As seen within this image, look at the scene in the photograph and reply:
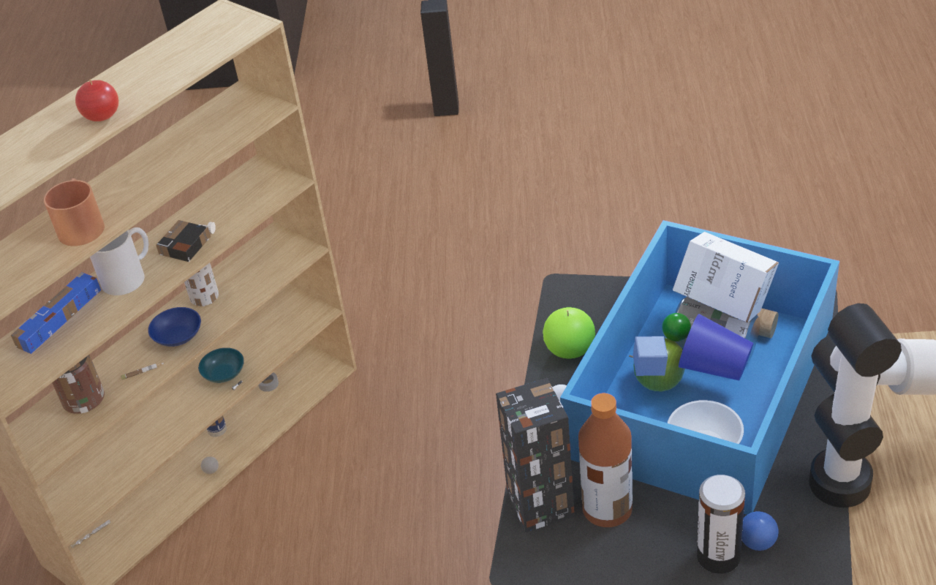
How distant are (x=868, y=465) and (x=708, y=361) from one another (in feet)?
0.794

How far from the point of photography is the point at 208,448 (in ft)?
10.191

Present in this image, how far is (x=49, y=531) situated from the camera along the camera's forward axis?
2.683 m

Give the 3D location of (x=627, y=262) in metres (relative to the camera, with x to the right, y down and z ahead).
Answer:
(0.414, -0.077, 3.457)

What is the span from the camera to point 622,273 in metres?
3.430

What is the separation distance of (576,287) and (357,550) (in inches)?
41.84

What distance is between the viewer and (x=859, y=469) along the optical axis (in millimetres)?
1686

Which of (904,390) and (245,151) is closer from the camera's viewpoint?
(904,390)

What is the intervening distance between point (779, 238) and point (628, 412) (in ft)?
6.232

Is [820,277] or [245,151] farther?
[245,151]

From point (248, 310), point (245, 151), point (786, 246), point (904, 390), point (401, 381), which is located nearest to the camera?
point (904, 390)

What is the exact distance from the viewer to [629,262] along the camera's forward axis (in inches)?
136.17

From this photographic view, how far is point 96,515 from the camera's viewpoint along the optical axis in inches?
107.77

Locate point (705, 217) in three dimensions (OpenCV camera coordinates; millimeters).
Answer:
(633, -200, 3561)

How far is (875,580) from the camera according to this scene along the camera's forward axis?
1.619 meters

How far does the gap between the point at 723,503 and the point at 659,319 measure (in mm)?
470

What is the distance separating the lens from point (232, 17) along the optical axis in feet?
8.651
